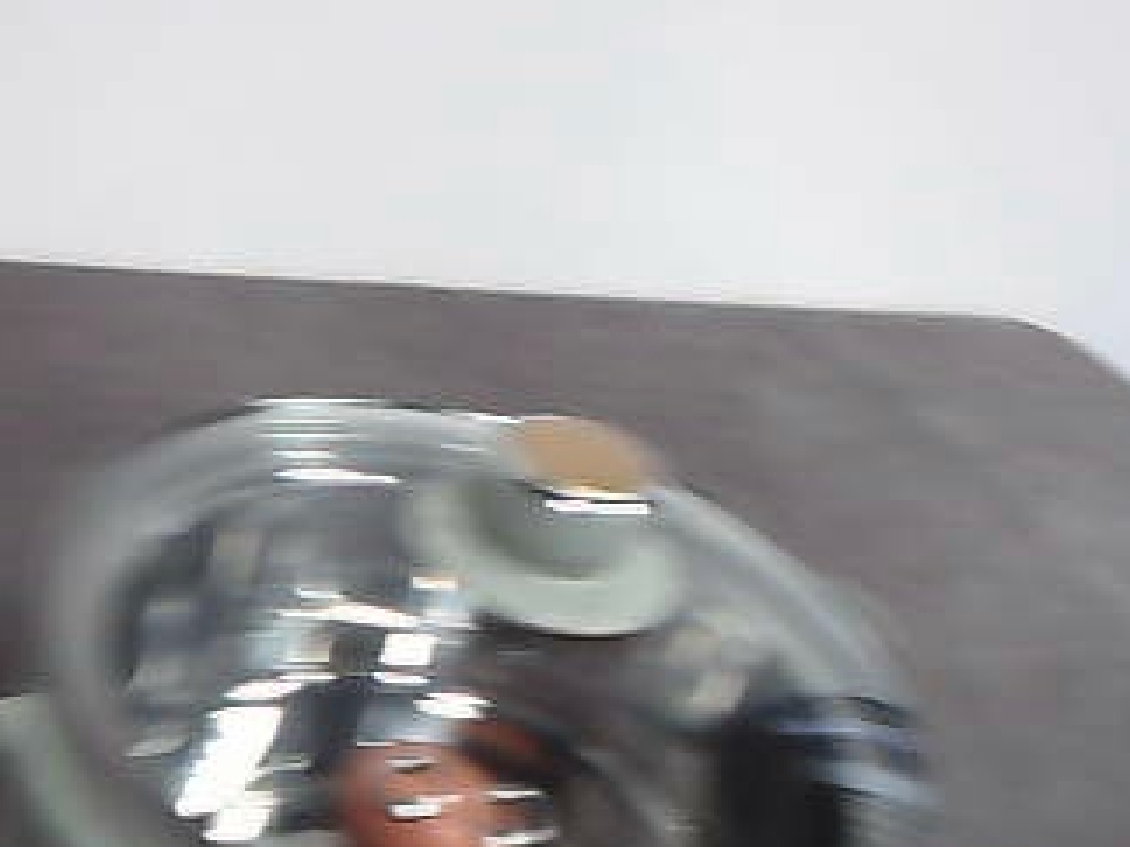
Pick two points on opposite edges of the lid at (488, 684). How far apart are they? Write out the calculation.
Physical size ≈ 23.9 cm
Endpoints: (42, 620), (915, 746)
Size in the image = sqrt((915 - 42)^2 + (746 - 620)^2) = 882 px
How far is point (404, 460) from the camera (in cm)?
48.7
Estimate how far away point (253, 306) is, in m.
0.864
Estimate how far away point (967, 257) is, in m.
1.195
